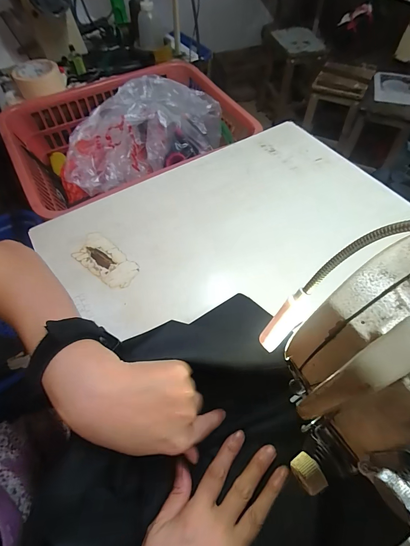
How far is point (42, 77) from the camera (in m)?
0.682
